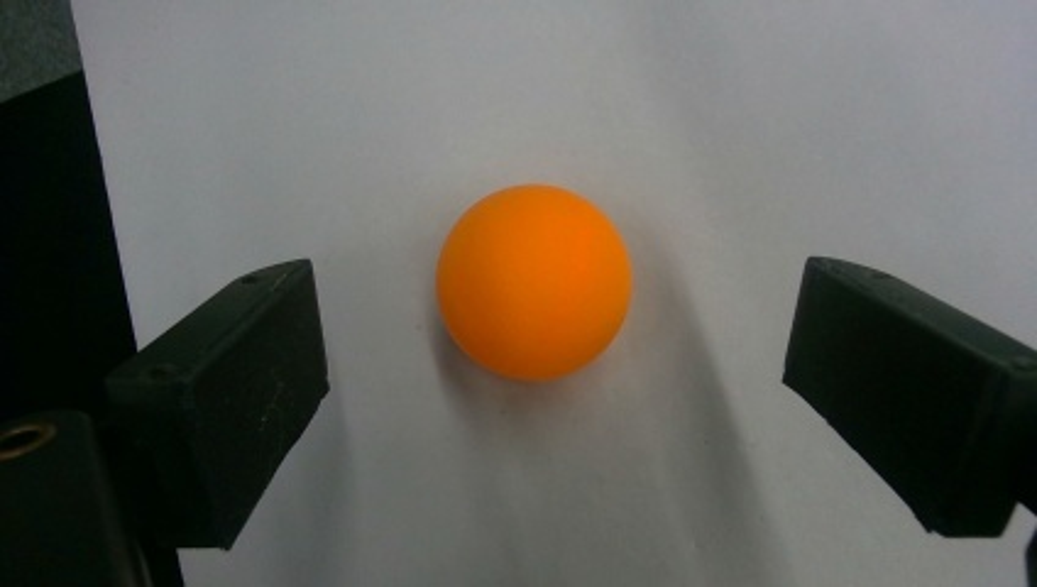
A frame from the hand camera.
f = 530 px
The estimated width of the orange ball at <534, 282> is 3.8 cm.
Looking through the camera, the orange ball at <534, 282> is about 9.8 cm away.
